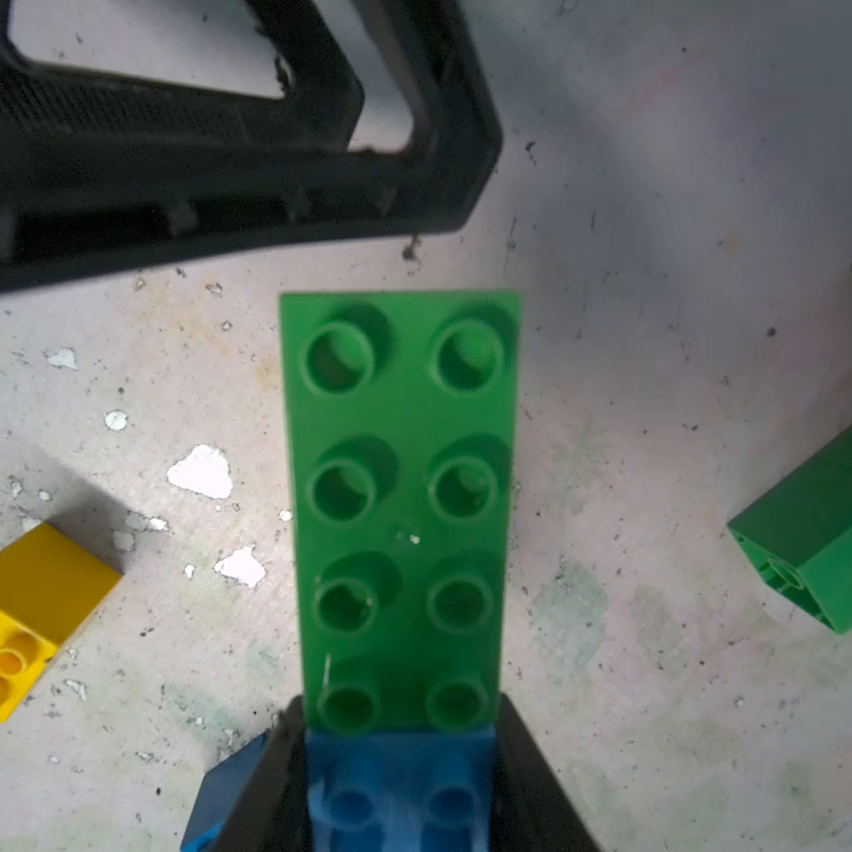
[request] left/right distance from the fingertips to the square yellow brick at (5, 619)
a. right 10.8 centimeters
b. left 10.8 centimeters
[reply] b. left 10.8 centimeters
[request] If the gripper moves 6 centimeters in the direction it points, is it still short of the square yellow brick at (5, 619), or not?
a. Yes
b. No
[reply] b. No
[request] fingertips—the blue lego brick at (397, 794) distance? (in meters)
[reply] 0.018 meters
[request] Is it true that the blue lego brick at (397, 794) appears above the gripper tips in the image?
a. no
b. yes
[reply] a. no
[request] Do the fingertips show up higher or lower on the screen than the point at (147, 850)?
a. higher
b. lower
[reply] a. higher
